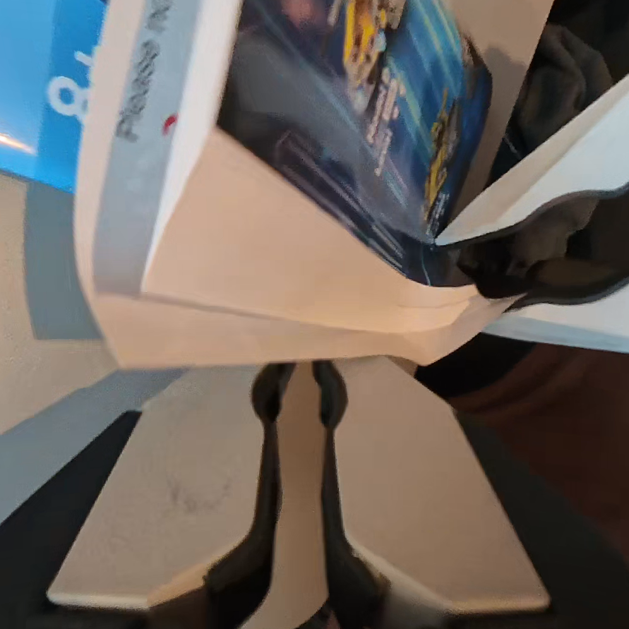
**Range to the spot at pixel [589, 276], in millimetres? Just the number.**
156

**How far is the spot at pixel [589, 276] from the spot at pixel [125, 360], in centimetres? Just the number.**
13.9

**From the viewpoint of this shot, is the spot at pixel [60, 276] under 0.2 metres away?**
yes

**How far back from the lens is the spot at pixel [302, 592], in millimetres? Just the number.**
164

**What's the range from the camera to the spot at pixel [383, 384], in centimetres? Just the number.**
10.2

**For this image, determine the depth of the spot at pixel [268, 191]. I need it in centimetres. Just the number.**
7.2

